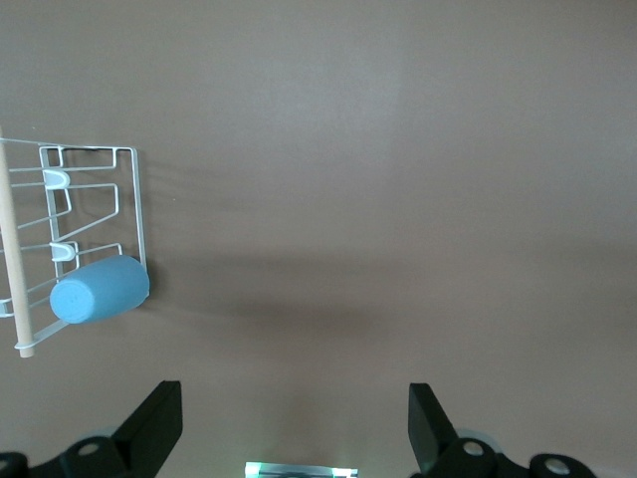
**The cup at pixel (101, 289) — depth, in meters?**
0.46

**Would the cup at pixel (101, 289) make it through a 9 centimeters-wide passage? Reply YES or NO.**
YES

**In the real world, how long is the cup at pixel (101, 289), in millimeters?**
137

